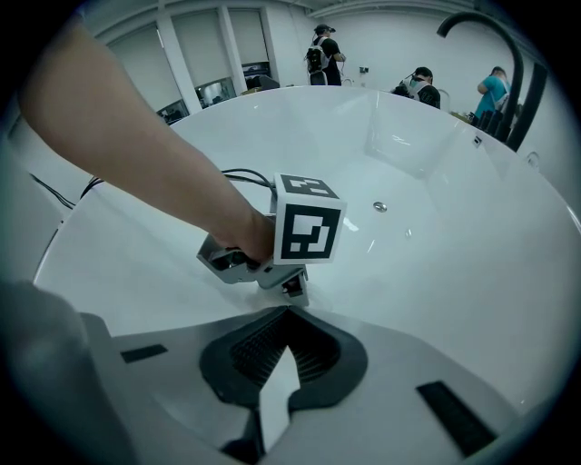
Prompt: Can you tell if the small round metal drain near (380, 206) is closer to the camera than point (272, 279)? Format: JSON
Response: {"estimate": false}

